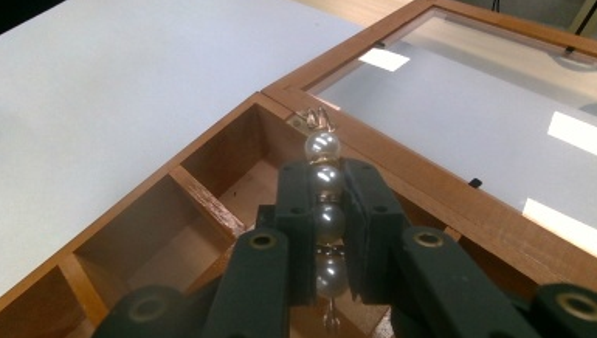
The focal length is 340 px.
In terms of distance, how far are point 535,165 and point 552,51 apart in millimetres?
91

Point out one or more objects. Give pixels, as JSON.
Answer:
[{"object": "metal clasp", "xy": [323, 120]}]

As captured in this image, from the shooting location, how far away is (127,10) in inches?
14.78

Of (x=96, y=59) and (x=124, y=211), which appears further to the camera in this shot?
(x=96, y=59)

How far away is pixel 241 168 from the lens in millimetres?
220

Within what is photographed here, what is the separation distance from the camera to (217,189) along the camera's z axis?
0.213 metres

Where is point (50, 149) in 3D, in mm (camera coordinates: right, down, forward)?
(-200, -16, 266)

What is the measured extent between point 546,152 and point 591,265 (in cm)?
10.0

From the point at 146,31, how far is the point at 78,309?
0.913 ft

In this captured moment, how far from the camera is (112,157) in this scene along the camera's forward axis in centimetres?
25.4

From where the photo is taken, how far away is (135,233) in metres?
0.179

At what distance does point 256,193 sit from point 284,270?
15.8 cm

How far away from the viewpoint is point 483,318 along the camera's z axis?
1.93 inches

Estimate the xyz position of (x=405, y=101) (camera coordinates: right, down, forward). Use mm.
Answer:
(78, -49, 246)

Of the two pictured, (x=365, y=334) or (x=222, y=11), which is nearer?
(x=365, y=334)

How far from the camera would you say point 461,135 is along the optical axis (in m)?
0.222

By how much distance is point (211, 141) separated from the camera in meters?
0.186

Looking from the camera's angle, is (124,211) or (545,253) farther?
(124,211)
